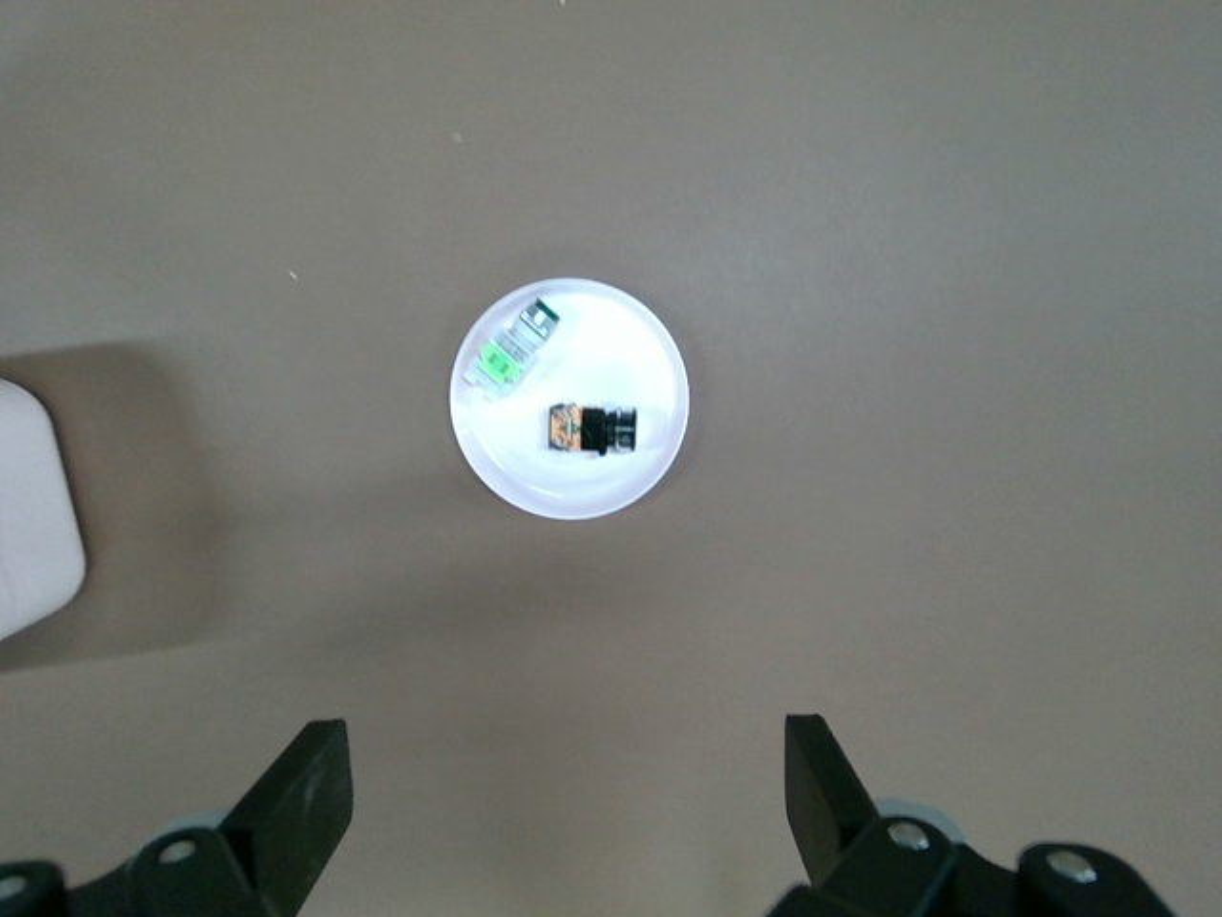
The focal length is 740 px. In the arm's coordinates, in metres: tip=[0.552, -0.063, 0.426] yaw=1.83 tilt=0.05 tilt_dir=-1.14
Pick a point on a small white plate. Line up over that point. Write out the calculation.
Small white plate: at (608, 358)
Where the gripper would land: (623, 469)
Offset right in the image: about -0.011 m
Offset up in the image: about 0.088 m
Image right, in the arm's axes = (cos(yaw), sin(yaw)) = (cos(1.83), sin(1.83)) = (-0.256, 0.967)
Image up, in the arm's axes = (-sin(yaw), cos(yaw)) = (-0.967, -0.256)
Move = offset right * image right + offset up * image up = -0.011 * (-0.256, 0.967) + 0.088 * (-0.967, -0.256) = (-0.082, -0.033) m
Goal = tip + move = (0.552, -0.063) + (-0.082, -0.033) = (0.470, -0.096) m
Distance to move = sqrt((-0.082)^2 + (-0.033)^2) = 0.088 m
Lined up before the move (within 0.02 m)? 0.088 >= 0.02, so no
